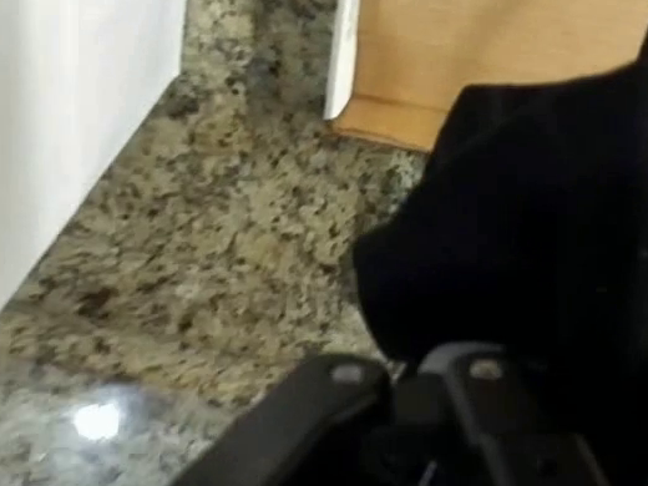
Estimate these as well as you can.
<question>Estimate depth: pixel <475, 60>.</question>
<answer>From the viewpoint of this photo, pixel <475, 60> is 50.1 centimetres away.</answer>
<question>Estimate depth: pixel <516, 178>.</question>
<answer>From the viewpoint of this photo, pixel <516, 178> is 13.8 centimetres away.</answer>
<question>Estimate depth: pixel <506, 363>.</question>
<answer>From the viewpoint of this photo, pixel <506, 363> is 12.6 centimetres away.</answer>
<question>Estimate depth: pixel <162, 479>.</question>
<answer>From the viewpoint of this photo, pixel <162, 479> is 54.8 centimetres away.</answer>
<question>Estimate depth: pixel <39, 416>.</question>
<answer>From the viewpoint of this photo, pixel <39, 416> is 53.3 centimetres away.</answer>
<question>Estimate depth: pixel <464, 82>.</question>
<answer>From the viewpoint of this photo, pixel <464, 82> is 50.8 centimetres away.</answer>
